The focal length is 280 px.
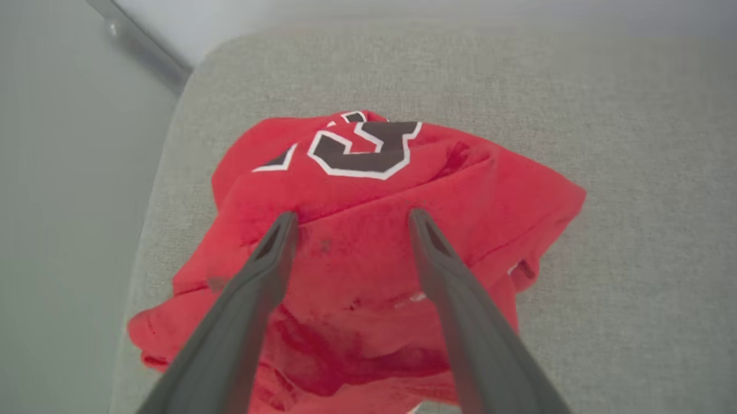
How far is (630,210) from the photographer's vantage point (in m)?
0.175

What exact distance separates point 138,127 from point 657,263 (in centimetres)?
64.1

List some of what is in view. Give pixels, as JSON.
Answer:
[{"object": "garment", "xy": [473, 189]}, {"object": "black numeral", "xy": [372, 163]}]

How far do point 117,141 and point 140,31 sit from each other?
0.177m

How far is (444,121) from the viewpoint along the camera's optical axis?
0.208 meters

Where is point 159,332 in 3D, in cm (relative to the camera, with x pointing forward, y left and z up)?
(15.1, 11.4, -7.4)

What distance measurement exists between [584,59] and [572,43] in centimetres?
1.8

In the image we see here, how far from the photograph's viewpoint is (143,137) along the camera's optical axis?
0.463 metres

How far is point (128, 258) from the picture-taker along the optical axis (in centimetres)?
44.8

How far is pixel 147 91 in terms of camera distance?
18.03 inches

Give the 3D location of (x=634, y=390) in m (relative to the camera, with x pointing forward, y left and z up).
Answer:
(0.148, -0.149, -0.107)

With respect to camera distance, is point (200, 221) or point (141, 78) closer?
point (200, 221)

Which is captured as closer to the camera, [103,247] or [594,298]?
[594,298]

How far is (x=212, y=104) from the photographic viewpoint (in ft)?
0.809

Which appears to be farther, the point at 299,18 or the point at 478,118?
the point at 299,18

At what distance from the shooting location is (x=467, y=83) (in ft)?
0.717

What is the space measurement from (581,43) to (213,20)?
1.522 ft

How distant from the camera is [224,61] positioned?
0.267 m
